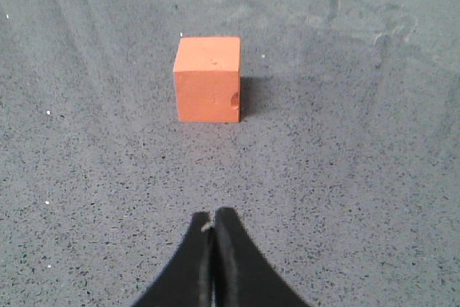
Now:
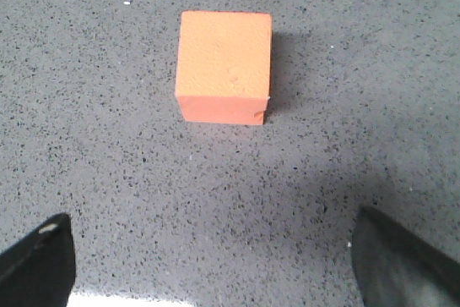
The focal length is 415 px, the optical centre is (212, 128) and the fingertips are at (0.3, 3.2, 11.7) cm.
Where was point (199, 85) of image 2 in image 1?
[190, 66]
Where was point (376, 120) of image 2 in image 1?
[325, 118]
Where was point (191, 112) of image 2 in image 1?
[183, 101]
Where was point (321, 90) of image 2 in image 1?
[282, 104]
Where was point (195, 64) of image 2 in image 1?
[188, 57]
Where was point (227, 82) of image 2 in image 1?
[209, 64]
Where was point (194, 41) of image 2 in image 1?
[188, 48]
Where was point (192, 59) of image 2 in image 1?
[185, 55]
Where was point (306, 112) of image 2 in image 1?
[272, 115]
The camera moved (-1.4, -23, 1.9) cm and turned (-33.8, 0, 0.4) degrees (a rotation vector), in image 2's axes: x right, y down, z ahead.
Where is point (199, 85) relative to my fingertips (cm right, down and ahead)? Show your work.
In image 1: (190, 66)
Lens distortion: small
Corrected for the turn = (190, 66) rotated by (33.8, 0, -0.4) degrees = (181, -249)
Parallax in y = -249 - 85 = -334 px
Pixels from centre = -249 - 128 = -377 px
Depth = (focal length × move down - pixels from centre × move ahead) / parallax = (415 × (-23) - (-377) × 1.9) / (-334) = (-9545 - (-716.3)) / (-334) = -8828.7 / (-334) = 26.4 cm
Right of the camera = (x - centre x) × depth / focal length = (199 - 212) × 26.4 / 415 = -0.8 cm
Down from the camera = (y - centre y) × depth / focal length = (85 - 128) × 26.4 / 415 = -2.7 cm
Offset = (right, down, depth) - fingertips = (-0.8, -2.7, 26.4) - (0.3, 3.2, 11.7) = (-1.1, -5.9, 14.7) cm
Is that point where the fingertips would close? no
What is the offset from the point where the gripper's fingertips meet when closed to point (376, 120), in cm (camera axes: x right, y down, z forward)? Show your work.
In image 1: (325, 118)
Lens distortion: small
Corrected for the turn = (325, 118) rotated by (33.8, 0, -0.4) degrees = (349, -166)
Parallax in y = -166 - 120 = -286 px
Pixels from centre = -166 - 128 = -294 px
Depth = (focal length × move down - pixels from centre × move ahead) / parallax = (415 × (-23) - (-294) × 1.9) / (-286) = (-9545 - (-558.6)) / (-286) = -8986.4 / (-286) = 31.4 cm
Right of the camera = (x - centre x) × depth / focal length = (376 - 212) × 31.4 / 415 = 12.4 cm
Down from the camera = (y - centre y) × depth / focal length = (120 - 128) × 31.4 / 415 = -0.6 cm
Offset = (right, down, depth) - fingertips = (12.4, -0.6, 31.4) - (0.3, 3.2, 11.7) = (12.1, -3.8, 19.7) cm
Is that point where the fingertips would close? no
